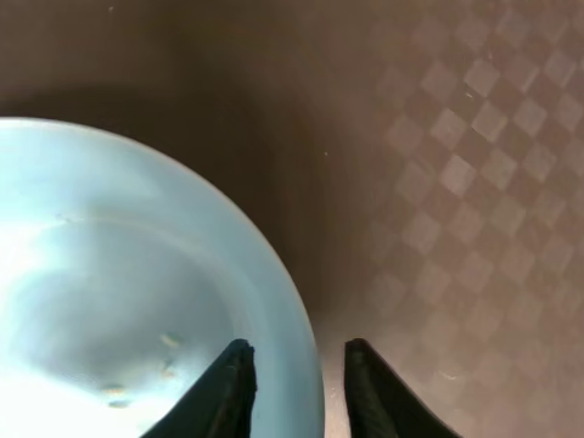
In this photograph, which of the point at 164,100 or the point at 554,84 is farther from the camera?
the point at 554,84

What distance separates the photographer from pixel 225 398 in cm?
6.4

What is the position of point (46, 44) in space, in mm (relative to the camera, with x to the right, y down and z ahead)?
(-77, -55, 123)

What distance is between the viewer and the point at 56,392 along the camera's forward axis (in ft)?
0.359

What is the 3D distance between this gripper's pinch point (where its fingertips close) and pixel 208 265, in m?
0.034

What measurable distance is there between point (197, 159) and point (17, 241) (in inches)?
2.16

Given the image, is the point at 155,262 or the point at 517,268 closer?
the point at 155,262

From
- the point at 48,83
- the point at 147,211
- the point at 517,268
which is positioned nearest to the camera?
the point at 147,211

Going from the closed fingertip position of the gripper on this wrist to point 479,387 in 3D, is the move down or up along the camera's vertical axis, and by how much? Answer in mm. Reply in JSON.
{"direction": "down", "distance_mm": 27}

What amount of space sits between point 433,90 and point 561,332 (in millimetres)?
104

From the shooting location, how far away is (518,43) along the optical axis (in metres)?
0.152

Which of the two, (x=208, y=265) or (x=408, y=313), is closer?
(x=208, y=265)

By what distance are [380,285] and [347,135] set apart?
0.053m

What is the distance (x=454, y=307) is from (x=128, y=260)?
0.110m

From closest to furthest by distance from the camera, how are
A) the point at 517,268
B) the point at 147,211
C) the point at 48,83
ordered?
1. the point at 147,211
2. the point at 48,83
3. the point at 517,268

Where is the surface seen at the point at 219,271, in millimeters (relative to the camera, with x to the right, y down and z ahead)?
(-20, 14, 107)

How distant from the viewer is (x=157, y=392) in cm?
11.3

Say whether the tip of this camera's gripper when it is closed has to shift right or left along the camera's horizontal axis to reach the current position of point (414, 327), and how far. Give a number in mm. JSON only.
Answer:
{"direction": "right", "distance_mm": 43}

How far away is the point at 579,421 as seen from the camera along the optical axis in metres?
0.147

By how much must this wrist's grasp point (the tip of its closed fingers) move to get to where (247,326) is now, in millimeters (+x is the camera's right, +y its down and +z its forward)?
(-12, -5, 13)

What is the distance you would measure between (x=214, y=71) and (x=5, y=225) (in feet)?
0.250

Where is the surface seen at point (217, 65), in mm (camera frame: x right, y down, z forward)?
(-25, -51, 132)

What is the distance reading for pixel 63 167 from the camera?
9.2cm

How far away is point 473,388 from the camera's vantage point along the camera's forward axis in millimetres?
140

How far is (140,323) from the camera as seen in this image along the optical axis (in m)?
0.112

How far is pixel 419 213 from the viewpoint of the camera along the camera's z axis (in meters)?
0.141
